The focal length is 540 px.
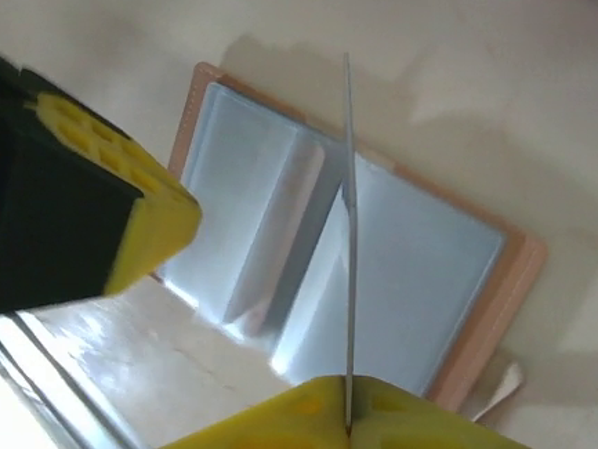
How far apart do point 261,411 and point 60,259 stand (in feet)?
0.332

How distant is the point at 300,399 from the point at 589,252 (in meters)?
0.119

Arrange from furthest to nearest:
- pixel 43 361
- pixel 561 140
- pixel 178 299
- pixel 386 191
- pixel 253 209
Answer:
pixel 43 361 → pixel 178 299 → pixel 253 209 → pixel 386 191 → pixel 561 140

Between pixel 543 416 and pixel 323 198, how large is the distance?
0.106 m

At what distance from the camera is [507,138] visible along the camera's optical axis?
0.169 metres

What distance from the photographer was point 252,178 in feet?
0.718

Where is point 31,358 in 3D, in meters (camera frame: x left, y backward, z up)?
(0.165, -0.350, -0.083)

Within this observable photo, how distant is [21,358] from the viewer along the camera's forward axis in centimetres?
35.7

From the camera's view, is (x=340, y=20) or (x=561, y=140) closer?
(x=561, y=140)

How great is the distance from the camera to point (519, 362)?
0.177 metres

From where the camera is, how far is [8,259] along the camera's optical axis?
152 mm

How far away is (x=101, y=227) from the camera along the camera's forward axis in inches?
6.19

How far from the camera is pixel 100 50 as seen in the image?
27.5cm

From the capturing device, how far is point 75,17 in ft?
0.929

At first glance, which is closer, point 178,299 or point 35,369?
point 178,299

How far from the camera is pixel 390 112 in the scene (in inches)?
7.53

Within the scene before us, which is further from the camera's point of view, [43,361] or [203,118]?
[43,361]

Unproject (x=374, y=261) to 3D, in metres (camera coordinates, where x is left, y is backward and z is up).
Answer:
(-0.027, -0.193, -0.013)

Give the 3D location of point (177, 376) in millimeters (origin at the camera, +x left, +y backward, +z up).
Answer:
(60, -275, -75)

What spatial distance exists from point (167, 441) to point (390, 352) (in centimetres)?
15.1

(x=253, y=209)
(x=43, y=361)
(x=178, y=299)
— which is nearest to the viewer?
(x=253, y=209)

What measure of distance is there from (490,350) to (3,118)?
0.157 metres

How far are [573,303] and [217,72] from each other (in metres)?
0.165
